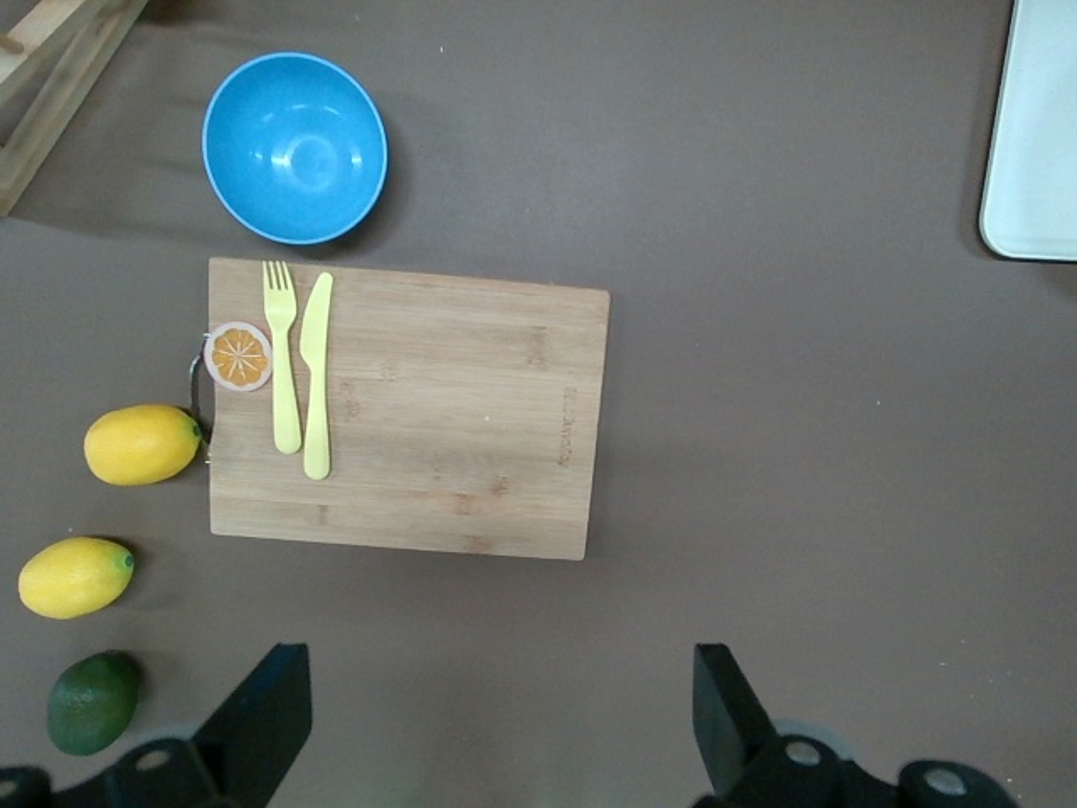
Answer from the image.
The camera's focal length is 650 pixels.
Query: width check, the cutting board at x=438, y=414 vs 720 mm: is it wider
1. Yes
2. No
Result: 2
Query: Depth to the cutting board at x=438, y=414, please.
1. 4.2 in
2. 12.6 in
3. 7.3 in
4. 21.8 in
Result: 4
